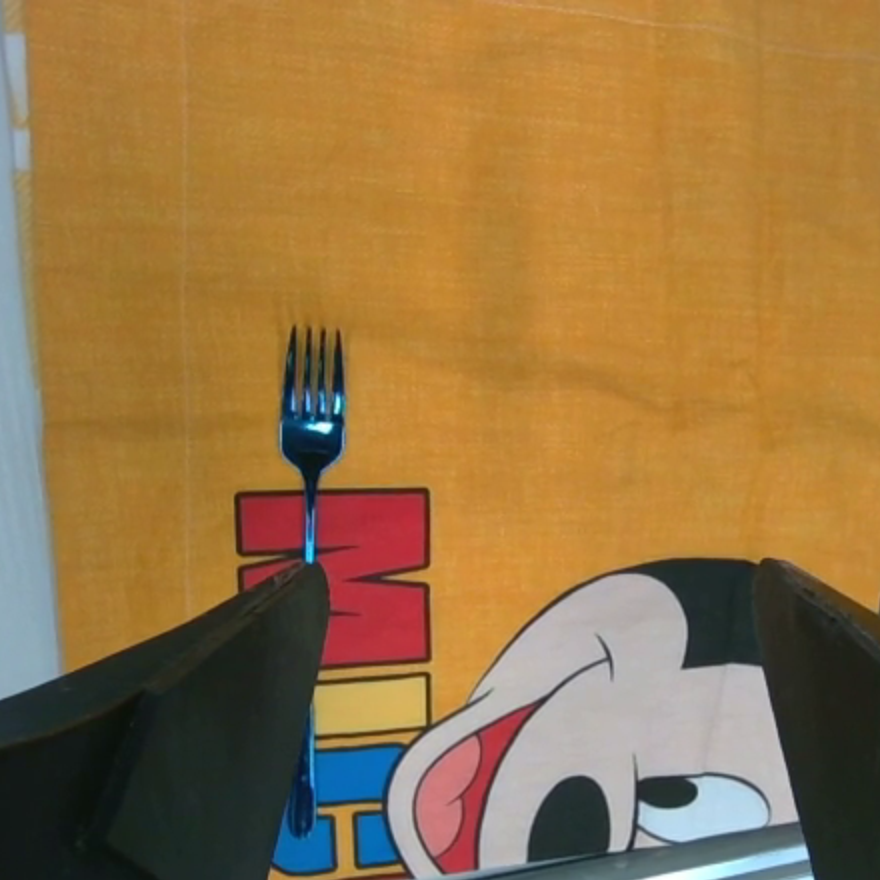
gripper tip distance to the fork at 309,431 = 7 in
